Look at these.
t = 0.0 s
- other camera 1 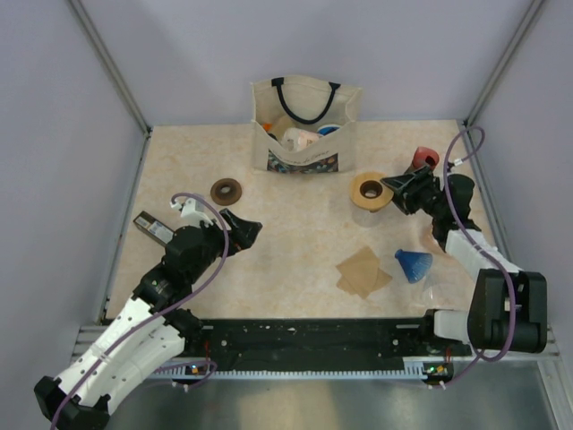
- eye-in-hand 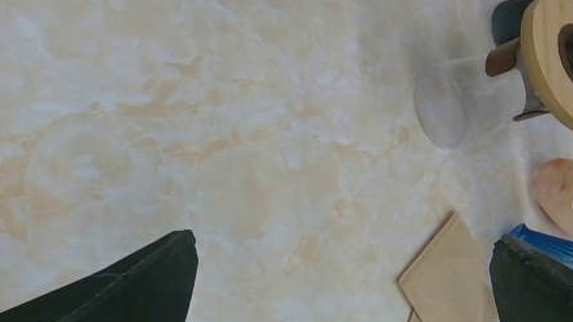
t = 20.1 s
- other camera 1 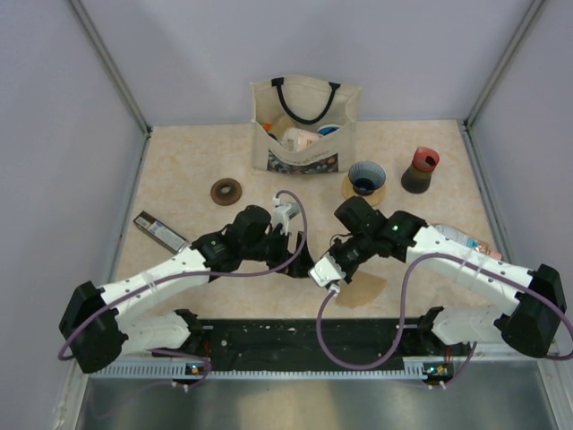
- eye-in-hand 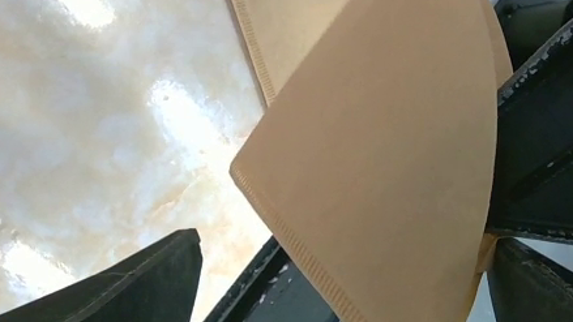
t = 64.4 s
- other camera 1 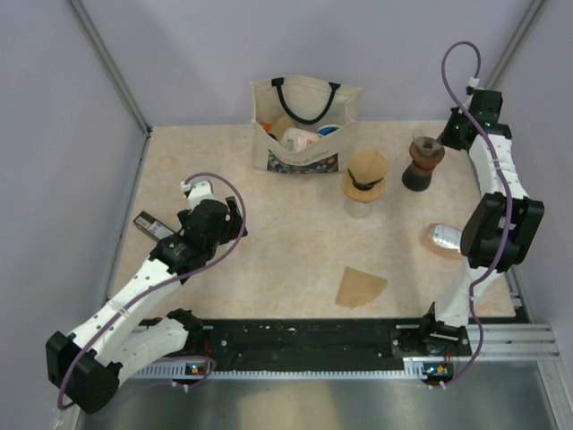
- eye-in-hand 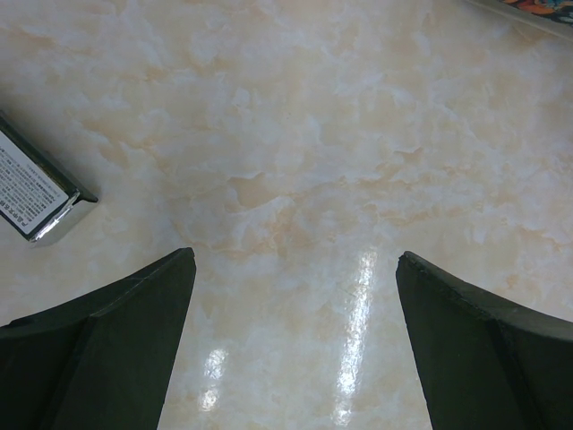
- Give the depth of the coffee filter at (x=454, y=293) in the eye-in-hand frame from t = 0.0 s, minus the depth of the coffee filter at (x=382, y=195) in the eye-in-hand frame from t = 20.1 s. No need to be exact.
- 33 centimetres.
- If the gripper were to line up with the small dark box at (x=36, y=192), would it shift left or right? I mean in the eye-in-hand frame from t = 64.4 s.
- Left.
